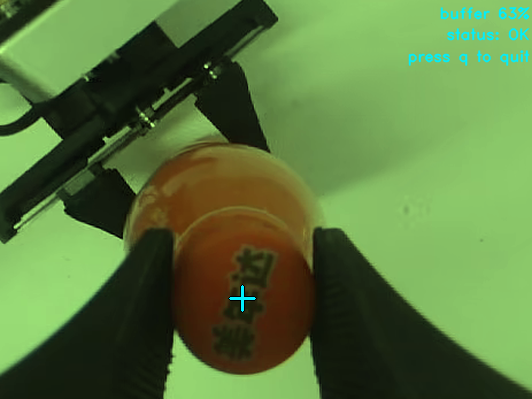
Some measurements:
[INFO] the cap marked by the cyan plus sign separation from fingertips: 0.013 m
